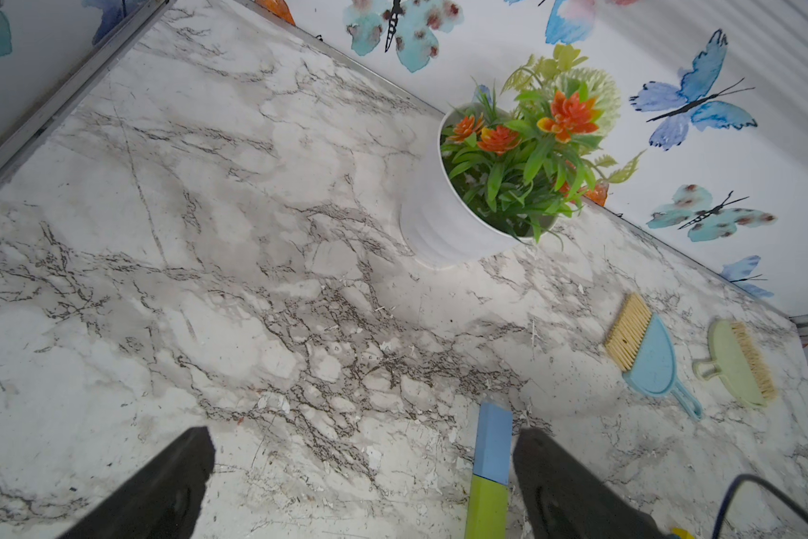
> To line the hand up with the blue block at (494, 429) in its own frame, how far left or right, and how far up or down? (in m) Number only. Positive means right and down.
(0.128, 0.185)
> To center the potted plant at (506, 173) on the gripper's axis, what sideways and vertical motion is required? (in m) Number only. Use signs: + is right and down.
(0.106, -0.036)
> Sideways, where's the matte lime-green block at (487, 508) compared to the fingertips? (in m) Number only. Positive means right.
0.111
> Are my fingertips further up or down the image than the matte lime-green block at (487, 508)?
up
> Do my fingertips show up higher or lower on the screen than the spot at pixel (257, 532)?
higher
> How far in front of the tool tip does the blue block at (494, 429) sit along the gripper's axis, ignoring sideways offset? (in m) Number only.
0.142
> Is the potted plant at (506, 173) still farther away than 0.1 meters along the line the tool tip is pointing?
yes
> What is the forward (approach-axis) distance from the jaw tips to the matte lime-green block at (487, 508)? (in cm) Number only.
9.5
